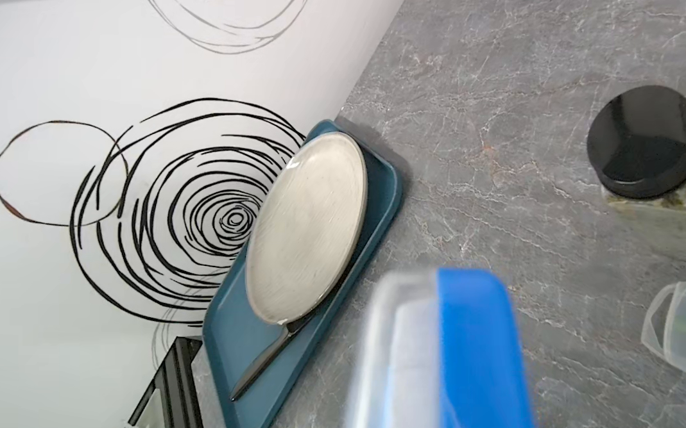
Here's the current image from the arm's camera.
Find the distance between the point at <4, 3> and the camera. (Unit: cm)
Relative to the camera, the point at <4, 3> sits at a depth of 48.1 centimeters.
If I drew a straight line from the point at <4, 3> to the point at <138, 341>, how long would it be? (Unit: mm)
Going straight from the point at <4, 3> to the point at <138, 341> covers 402 millimeters.
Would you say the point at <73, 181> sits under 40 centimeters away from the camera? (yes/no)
No.
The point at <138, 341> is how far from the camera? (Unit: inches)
Along the camera's viewing axis, the point at <138, 341> is 26.5 inches out.
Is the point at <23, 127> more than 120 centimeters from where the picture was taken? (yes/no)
No.
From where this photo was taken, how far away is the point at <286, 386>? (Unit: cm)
The camera sees the point at <286, 386> at a depth of 43.5 centimeters.
